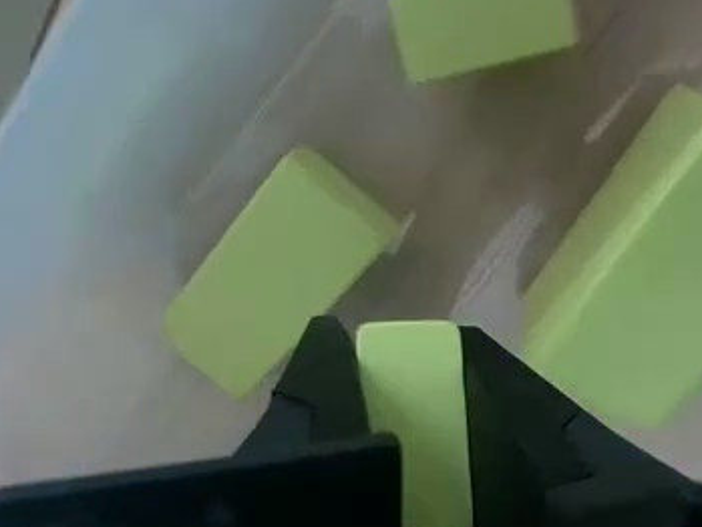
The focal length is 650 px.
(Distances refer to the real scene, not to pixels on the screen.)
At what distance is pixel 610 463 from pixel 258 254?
10.1 centimetres

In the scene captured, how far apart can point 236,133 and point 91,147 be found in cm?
4.1

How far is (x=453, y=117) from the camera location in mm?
149

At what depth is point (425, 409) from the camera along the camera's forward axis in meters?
0.090

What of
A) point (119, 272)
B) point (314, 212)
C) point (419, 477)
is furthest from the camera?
point (119, 272)

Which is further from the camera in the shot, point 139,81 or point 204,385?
point 204,385

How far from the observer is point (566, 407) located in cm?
7.6

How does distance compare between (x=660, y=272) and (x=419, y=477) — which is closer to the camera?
(x=419, y=477)

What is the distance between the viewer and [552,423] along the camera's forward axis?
72 mm

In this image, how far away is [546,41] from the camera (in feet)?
0.347

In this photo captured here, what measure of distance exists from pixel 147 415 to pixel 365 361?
133mm

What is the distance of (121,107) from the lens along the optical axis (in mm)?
167

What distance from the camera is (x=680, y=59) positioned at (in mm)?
133

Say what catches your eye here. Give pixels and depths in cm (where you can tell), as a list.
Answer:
- green block (415, 423): 9.0 cm
- clear bin (5, 284)

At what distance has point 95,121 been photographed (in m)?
0.170

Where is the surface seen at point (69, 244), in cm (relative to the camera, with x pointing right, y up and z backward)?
(-7.8, 0.5, -18.6)

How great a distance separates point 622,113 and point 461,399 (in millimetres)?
84

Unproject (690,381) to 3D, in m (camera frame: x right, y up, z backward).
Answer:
(0.066, -0.023, -0.123)
